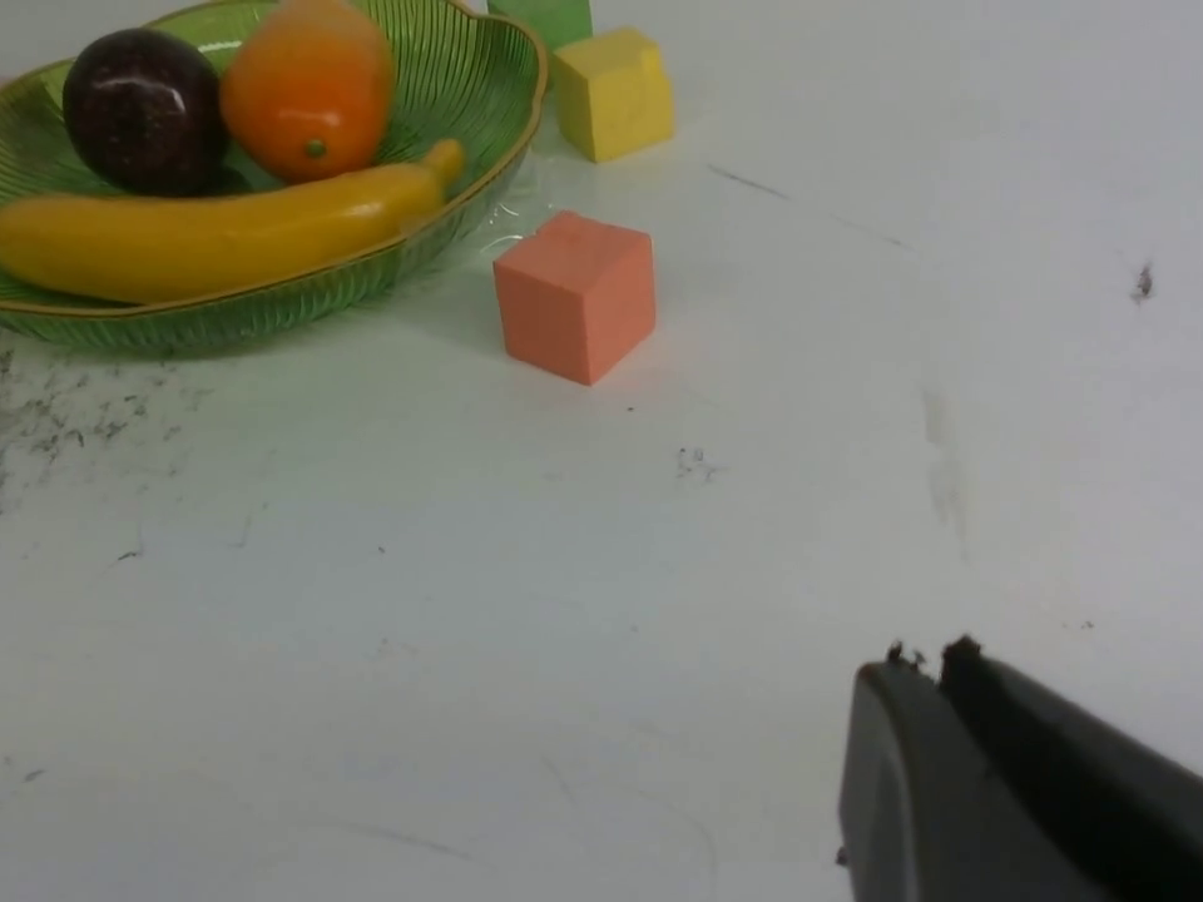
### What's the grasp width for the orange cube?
5.3 centimetres.

